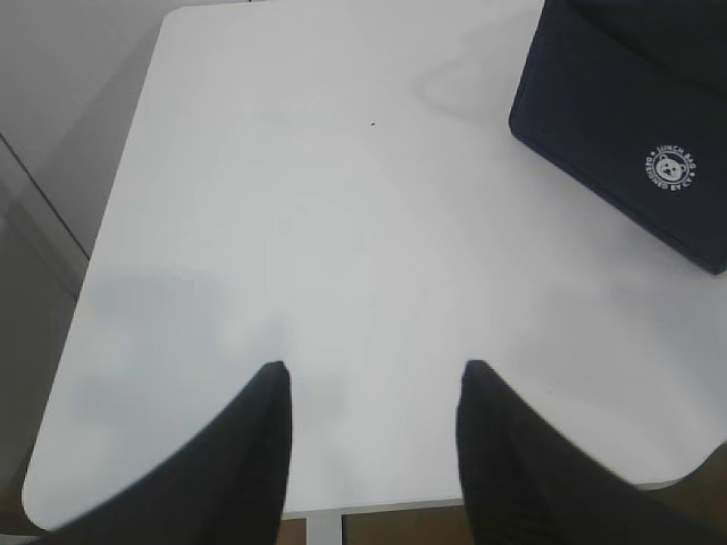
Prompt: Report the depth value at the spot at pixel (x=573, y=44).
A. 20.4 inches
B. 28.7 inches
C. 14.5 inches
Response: C

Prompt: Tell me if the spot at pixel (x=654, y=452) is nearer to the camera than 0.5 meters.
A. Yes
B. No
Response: A

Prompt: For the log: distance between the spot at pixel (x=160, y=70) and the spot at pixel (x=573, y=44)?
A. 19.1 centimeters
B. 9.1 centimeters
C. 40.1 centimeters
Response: C

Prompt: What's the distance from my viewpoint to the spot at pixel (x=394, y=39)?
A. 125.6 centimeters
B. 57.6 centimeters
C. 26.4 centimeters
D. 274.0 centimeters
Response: B

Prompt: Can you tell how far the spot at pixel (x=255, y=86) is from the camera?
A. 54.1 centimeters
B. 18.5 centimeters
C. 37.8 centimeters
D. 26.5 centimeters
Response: A

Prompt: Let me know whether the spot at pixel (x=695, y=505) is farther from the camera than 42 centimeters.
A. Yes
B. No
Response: B

